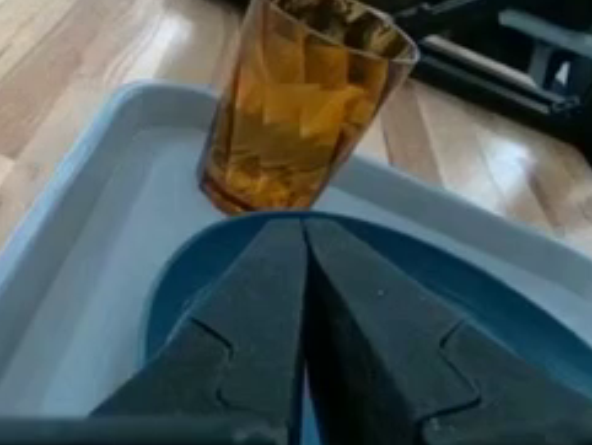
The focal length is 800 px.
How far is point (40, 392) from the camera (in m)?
0.281
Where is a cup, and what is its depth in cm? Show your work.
Pixel: (325, 55)
Edge pixels: (227, 83), (365, 129)
Apparent span = √((365 - 227)² + (129 - 83)²) = 145 px
Physical span ≈ 7.8 cm
Distance from the camera = focal length · physical span / apparent span = 800 · 7.8 / 145 = 43.0 cm
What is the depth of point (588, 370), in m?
0.395
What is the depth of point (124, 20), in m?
0.605
